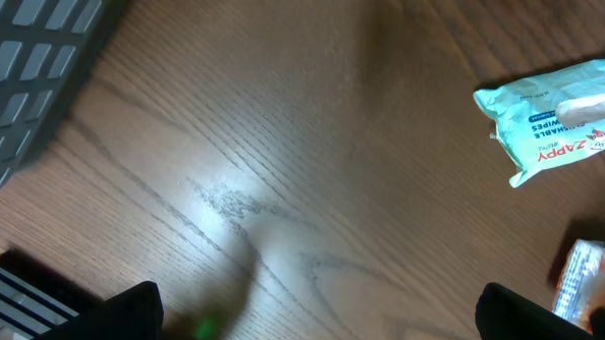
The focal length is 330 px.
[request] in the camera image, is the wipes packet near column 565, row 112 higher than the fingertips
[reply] Yes.
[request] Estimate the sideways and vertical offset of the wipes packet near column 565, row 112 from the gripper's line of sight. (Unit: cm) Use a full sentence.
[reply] The gripper is lined up with the wipes packet near column 565, row 112 once it moves 18.1 cm to the right and 1.4 cm up.
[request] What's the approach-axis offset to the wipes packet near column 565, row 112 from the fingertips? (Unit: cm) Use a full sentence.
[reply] Looking down the gripper's axis, the fingertips are behind the wipes packet near column 565, row 112 by 16.7 cm.
